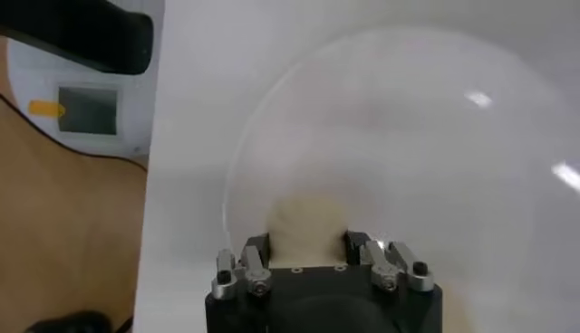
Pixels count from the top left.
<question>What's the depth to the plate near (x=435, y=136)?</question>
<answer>The image puts the plate near (x=435, y=136) at a depth of 27.0cm.</answer>
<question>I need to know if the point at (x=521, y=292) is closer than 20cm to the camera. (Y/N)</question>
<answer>N</answer>
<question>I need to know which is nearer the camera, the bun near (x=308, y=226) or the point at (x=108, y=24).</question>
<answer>Out of the bun near (x=308, y=226) and the point at (x=108, y=24), closest to the camera is the bun near (x=308, y=226).</answer>
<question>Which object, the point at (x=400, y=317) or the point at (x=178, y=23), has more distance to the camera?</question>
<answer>Between the point at (x=400, y=317) and the point at (x=178, y=23), the object deeper in the scene is the point at (x=178, y=23).</answer>
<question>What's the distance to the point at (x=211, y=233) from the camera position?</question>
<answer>The point at (x=211, y=233) appears at a camera distance of 27.2cm.</answer>
